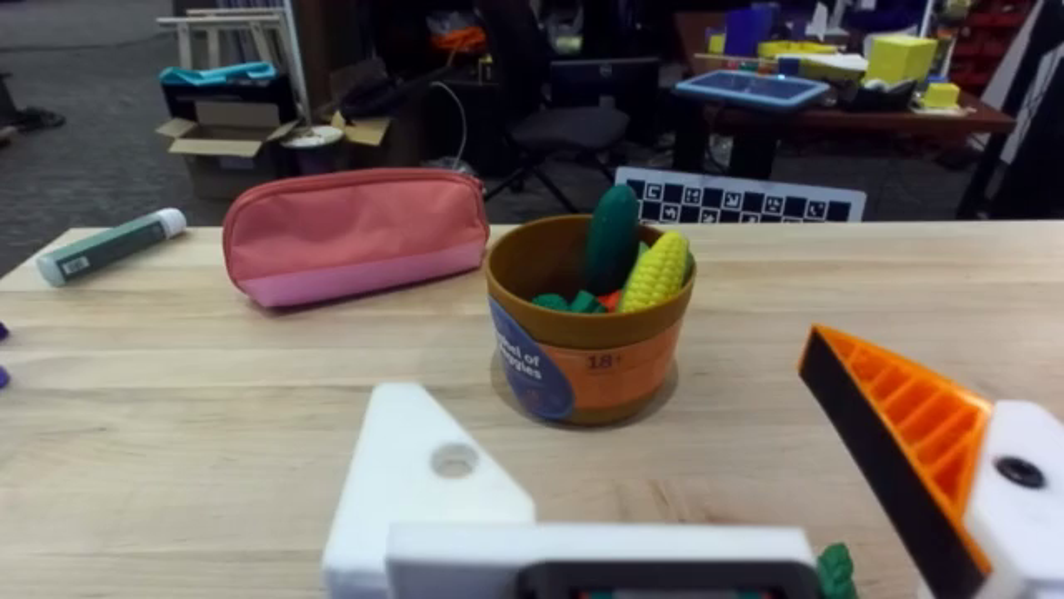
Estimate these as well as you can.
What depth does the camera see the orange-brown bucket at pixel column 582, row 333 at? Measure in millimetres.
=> ~356 millimetres
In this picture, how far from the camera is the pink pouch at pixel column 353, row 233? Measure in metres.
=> ~0.543 metres
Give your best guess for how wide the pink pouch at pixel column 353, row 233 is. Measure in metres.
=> ~0.109 metres
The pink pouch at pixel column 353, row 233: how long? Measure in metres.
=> ~0.234 metres
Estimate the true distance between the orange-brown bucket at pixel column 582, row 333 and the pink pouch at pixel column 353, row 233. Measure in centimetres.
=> ~27.8 centimetres
